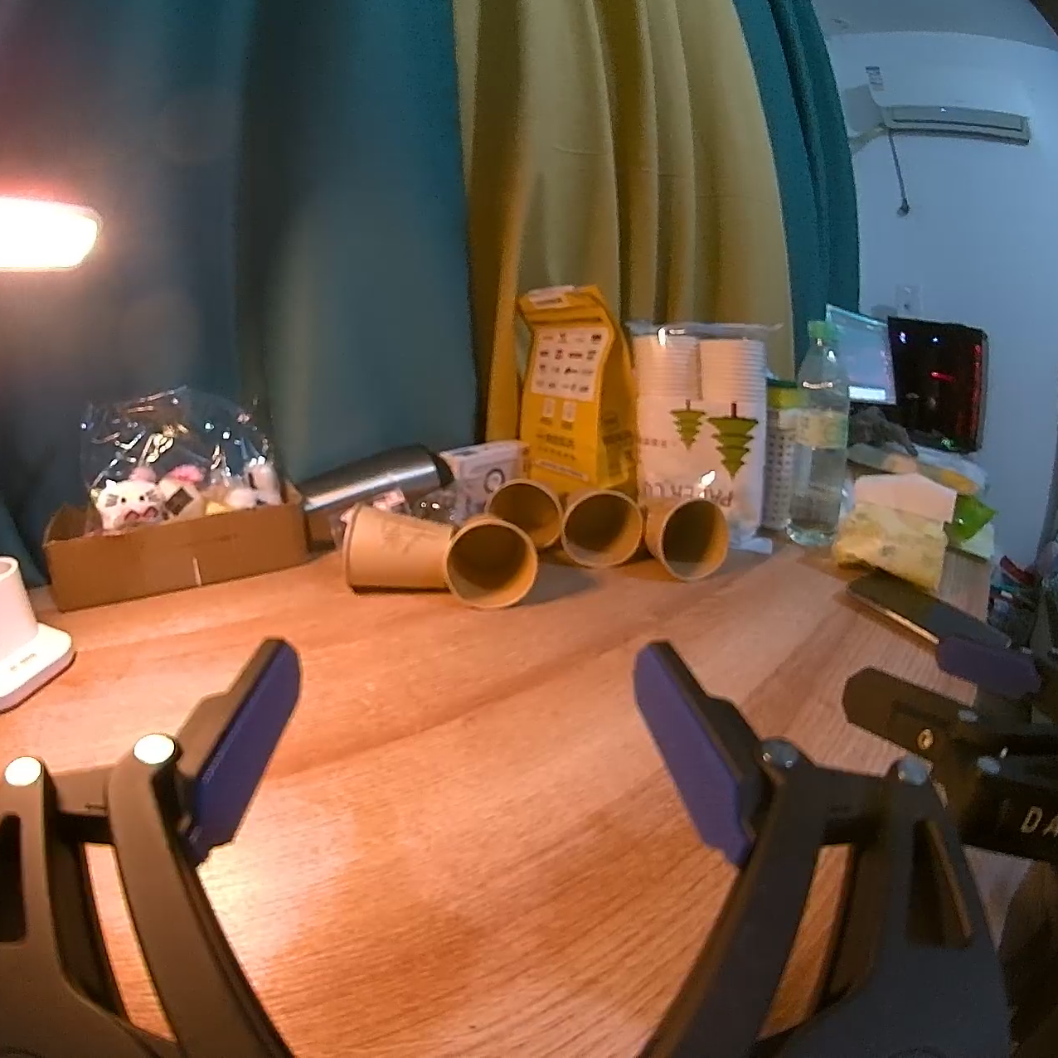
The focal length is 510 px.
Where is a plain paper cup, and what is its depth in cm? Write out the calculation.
Location: (492, 561)
Edge pixels: (449, 543), (532, 585)
Span in the image = sqrt((532 - 449)^2 + (585 - 543)^2) = 93 px
True span ≈ 7.2 cm
Distance = focal length * true span / span in the image = 510 * 7.2 / 93 = 39.5 cm
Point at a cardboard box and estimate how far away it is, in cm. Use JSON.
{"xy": [160, 558], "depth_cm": 39.3}
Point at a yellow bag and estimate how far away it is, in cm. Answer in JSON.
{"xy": [579, 427], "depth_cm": 53.5}
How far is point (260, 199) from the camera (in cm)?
42.9
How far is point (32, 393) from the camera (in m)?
0.355
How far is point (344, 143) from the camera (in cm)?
41.9
